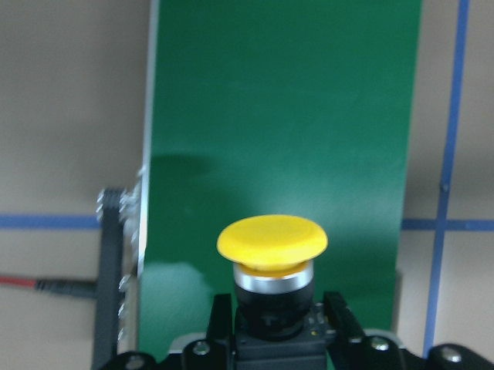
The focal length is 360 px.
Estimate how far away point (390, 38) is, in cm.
20.1
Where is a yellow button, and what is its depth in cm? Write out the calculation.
Location: (270, 242)
Edges: (218, 243), (327, 243)
Size in pixels = 327 - 218 = 109 px
Actual size: about 4.1 cm
Distance = focal length * actual size / size in pixels = 360 * 4.1 / 109 = 13.5 cm
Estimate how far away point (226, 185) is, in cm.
19.2
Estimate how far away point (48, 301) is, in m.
0.246
